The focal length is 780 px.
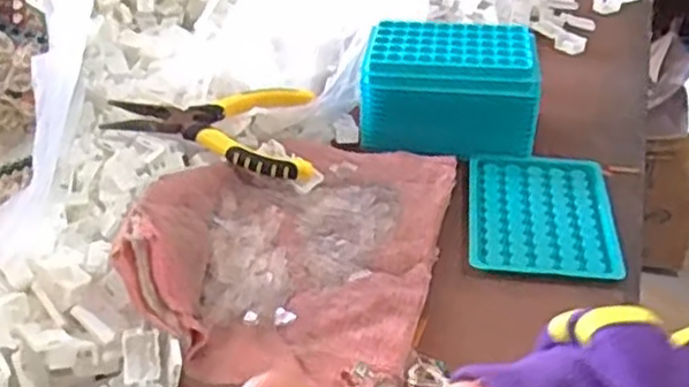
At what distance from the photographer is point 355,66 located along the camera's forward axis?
63.1cm

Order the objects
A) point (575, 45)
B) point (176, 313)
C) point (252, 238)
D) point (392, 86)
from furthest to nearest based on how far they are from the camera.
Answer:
point (575, 45) → point (392, 86) → point (252, 238) → point (176, 313)

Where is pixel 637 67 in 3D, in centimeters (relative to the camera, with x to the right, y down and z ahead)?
(27.2, -11.7, 73.4)

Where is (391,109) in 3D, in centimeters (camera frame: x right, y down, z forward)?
(3.5, -6.3, 59.0)

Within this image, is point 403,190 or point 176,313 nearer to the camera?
point 176,313

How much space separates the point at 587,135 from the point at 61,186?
1.324 ft

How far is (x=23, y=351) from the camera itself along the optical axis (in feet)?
1.318

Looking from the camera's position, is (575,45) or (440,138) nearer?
(440,138)

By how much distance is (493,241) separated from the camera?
0.521 metres

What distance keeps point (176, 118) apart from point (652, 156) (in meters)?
1.048

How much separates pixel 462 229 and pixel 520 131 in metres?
0.099

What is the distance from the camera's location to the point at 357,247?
0.505m

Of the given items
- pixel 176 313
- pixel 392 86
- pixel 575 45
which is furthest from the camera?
pixel 575 45

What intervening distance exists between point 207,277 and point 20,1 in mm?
280

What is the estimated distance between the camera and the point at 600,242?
1.707ft

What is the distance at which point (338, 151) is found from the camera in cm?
59.6

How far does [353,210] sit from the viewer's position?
21.17 inches

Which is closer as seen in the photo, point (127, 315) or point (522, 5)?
point (127, 315)

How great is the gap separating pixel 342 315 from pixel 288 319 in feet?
0.106

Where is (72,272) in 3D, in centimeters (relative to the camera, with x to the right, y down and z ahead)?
(-14.5, 4.2, 41.4)

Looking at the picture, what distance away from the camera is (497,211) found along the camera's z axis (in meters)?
0.550

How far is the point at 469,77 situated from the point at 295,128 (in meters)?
0.144

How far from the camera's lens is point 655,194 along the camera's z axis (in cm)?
144.3
